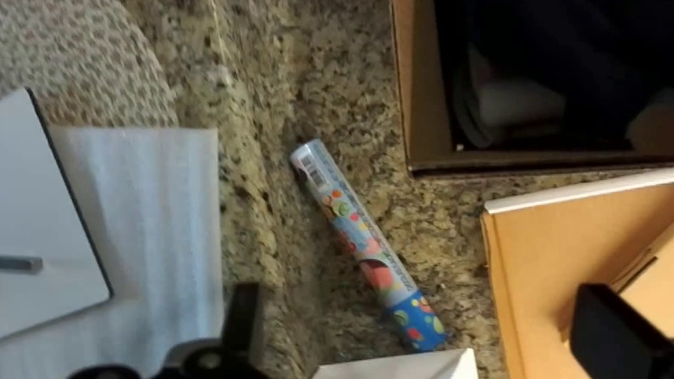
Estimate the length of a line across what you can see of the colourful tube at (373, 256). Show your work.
True span ~ 23.0 cm
Edges: (300, 146), (435, 350)
Span in the image = sqrt((435 - 300)**2 + (350 - 146)**2) = 245 px
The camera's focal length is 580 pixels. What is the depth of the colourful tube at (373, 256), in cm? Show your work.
Distance from the camera = focal length * true span / span in the image = 580 * 23.0 / 245 = 54.4 cm
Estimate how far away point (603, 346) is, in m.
0.145
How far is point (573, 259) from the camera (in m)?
0.503
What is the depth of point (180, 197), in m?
0.494
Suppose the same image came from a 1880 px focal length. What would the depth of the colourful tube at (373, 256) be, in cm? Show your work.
Distance from the camera = focal length * true span / span in the image = 1880 * 23.0 / 245 = 176.5 cm
